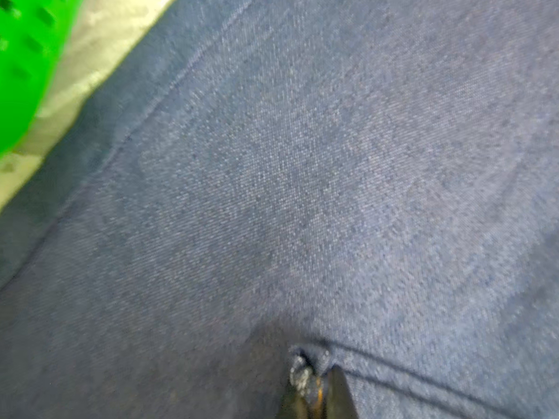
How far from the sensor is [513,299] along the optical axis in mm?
95

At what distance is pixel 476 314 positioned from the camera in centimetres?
9.6

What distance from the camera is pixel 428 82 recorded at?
0.320 feet

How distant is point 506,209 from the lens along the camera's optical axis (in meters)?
0.10

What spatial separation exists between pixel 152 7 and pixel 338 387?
0.389 ft

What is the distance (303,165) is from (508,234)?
0.235 ft

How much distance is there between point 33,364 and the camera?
0.10 meters

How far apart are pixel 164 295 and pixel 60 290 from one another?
30mm

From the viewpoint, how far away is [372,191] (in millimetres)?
98

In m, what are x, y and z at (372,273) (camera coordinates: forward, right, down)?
(0.098, 0.030, 0.020)

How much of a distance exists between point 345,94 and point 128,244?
8.1 centimetres

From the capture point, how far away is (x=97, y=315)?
0.10 meters

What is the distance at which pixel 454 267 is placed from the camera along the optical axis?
0.10 m

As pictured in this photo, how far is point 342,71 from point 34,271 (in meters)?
0.11

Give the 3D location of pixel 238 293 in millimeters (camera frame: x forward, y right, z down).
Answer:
(101, -12, 25)

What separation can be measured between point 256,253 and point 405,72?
0.242ft

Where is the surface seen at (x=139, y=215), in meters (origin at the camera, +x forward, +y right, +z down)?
(0.102, -0.042, 0.002)

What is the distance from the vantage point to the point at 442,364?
0.10m
